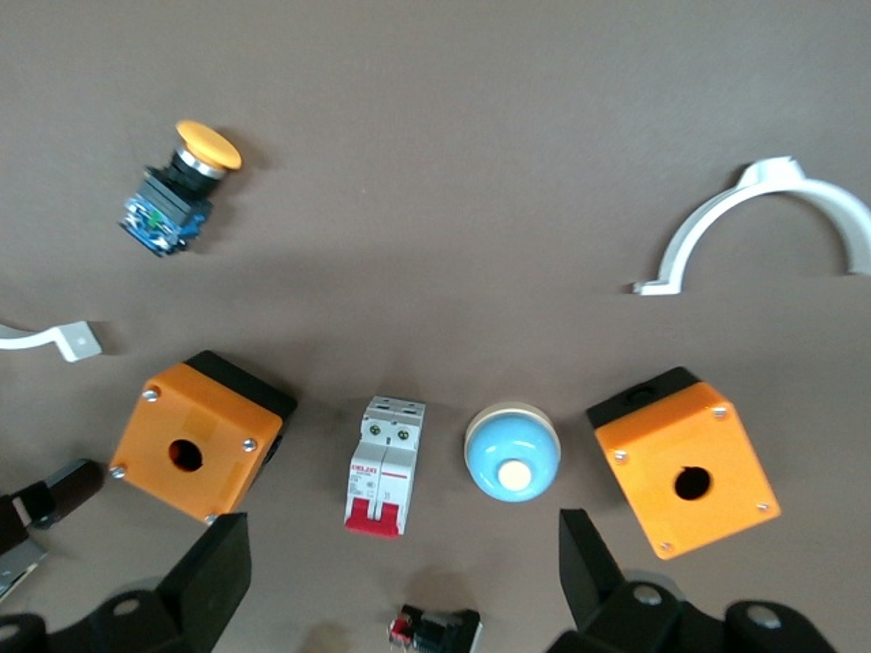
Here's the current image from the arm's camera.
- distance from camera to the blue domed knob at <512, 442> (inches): 12.7
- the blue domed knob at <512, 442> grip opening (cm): 5.9
